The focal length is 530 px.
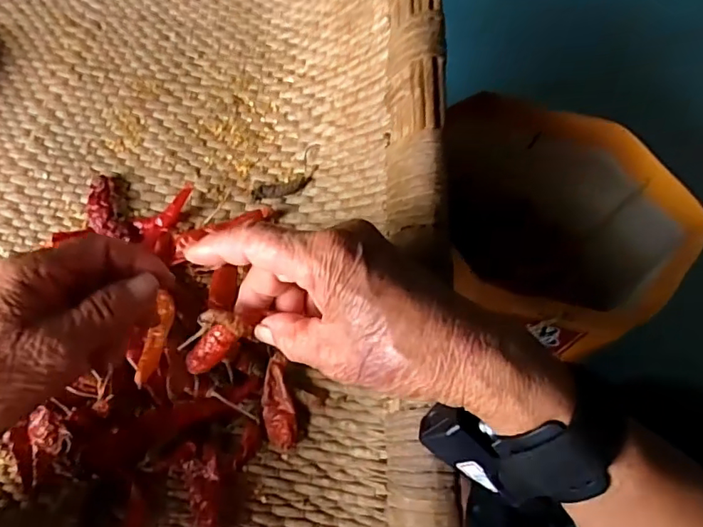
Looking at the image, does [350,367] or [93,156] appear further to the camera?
[93,156]

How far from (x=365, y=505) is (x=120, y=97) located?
361mm

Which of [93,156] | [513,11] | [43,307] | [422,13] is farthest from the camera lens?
[513,11]

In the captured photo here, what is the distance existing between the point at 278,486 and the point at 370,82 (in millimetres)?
291

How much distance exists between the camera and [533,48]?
4.266 feet

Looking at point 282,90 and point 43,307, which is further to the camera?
point 282,90

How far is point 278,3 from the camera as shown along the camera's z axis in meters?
0.50

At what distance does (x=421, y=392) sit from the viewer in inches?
8.79

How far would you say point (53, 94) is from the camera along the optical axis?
1.414 feet

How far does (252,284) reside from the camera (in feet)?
0.89

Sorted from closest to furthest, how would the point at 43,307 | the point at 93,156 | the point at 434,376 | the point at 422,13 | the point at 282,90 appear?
the point at 434,376
the point at 43,307
the point at 422,13
the point at 93,156
the point at 282,90

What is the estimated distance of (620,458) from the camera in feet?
0.69

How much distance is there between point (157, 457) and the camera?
12.35 inches

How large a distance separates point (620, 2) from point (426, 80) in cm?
107.7

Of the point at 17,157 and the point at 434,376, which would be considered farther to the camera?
the point at 17,157

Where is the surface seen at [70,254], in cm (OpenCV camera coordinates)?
(-13.4, -0.4, 25.5)

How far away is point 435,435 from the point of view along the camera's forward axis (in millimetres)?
266

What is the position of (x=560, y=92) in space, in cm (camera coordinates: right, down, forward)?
(51.6, -42.3, 131.7)

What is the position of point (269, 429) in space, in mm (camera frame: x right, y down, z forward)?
(-51, 104, 333)

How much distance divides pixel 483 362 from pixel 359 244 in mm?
70

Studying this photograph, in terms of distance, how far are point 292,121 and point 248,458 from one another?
0.865 feet

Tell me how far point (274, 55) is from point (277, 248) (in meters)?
0.30

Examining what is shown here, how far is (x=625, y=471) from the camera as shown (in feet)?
0.69
